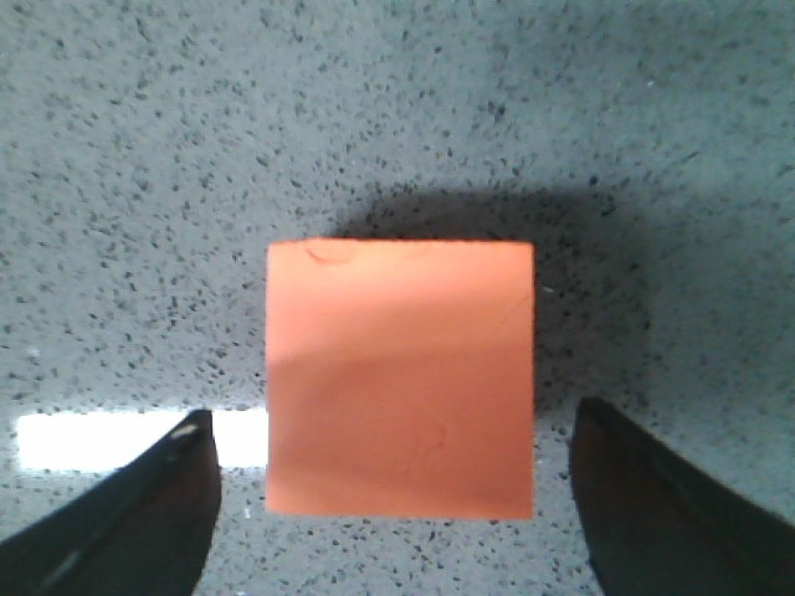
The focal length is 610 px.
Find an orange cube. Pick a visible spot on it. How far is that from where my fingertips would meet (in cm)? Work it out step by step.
Where the fingertips would meet: at (406, 450), depth ≈ 11.7 cm
Orange cube: at (399, 340), depth ≈ 11.9 cm
Forward = object depth − fingertip depth = 11.9 − 11.7 = 0.2 cm
Right of the fingertips ≈ -0.1 cm
Down from the fingertips ≈ -2.1 cm
Total distance = √(forward² + right² + down²) = √(0.2² + (-0.1)² + (-2.1)²) = 2.1 cm
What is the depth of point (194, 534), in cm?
9.9
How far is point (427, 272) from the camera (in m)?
0.119
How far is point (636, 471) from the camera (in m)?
0.089
